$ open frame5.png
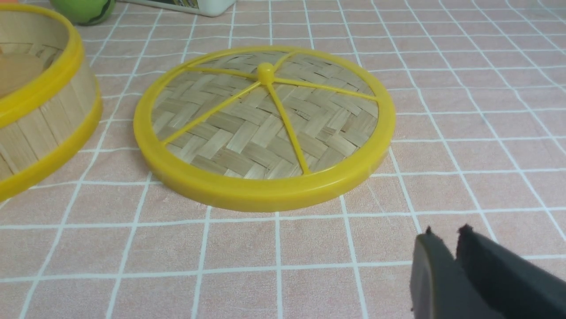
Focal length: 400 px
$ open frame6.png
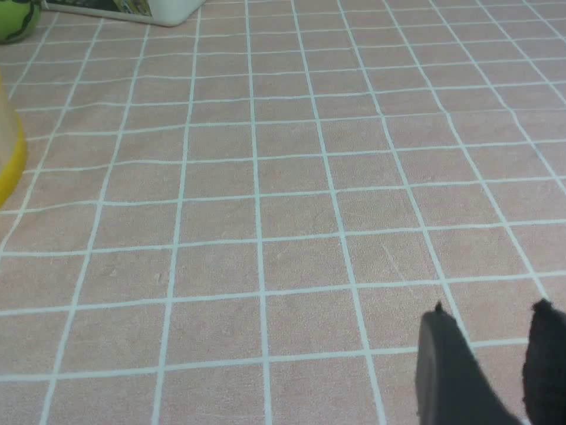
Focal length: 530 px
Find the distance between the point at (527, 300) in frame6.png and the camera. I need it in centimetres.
28.0 cm
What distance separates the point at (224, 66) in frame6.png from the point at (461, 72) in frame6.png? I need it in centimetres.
20.7 cm
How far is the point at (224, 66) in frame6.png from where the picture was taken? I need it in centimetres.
48.1 cm
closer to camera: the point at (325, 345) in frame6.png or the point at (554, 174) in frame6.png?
the point at (325, 345) in frame6.png
